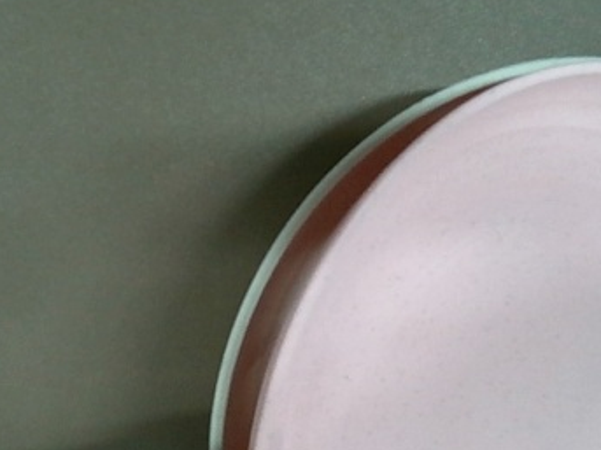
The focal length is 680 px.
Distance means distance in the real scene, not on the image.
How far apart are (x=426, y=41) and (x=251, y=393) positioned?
0.364ft

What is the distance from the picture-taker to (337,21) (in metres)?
0.188

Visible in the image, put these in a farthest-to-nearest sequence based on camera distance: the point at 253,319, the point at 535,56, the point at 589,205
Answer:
the point at 535,56 → the point at 589,205 → the point at 253,319

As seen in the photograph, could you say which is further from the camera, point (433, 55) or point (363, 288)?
point (433, 55)

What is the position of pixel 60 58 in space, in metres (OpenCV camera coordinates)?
(-0.059, -0.041, 0.171)

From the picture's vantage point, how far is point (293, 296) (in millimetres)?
150

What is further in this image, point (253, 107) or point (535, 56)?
point (535, 56)

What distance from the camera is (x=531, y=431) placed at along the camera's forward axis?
0.192 m

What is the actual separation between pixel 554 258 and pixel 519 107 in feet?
0.146

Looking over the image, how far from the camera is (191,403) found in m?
0.188

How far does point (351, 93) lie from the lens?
0.192 m

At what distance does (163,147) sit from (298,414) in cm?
7.7

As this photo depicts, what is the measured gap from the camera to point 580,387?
0.194 metres

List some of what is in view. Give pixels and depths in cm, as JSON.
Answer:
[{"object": "beige plate", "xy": [228, 370], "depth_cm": 16.4}, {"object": "pale pink plate", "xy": [556, 370], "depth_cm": 19.1}]

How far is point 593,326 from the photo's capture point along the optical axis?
192mm

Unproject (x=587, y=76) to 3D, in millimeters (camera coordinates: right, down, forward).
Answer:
(68, -35, 163)

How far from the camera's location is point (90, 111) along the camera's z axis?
0.570 feet

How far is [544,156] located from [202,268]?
0.307 feet
